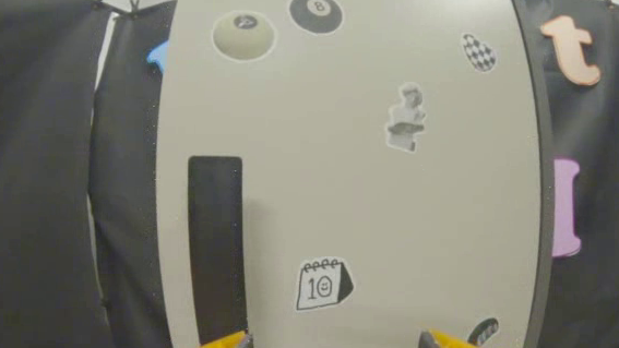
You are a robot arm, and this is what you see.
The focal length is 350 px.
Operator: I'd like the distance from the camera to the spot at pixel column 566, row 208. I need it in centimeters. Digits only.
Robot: 75.7
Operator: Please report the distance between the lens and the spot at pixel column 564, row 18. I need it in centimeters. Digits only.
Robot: 75.7
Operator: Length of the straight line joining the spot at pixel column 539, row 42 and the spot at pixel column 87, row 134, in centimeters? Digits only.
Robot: 136.9
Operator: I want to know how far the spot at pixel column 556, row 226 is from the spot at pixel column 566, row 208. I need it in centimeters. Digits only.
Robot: 6.2
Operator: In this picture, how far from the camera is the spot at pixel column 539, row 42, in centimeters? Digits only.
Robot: 79.3
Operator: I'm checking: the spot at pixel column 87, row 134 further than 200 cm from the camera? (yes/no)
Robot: No.
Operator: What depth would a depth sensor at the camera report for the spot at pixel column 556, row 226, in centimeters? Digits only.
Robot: 76.3
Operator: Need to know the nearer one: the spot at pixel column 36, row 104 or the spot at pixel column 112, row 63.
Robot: spot at pixel column 36, row 104
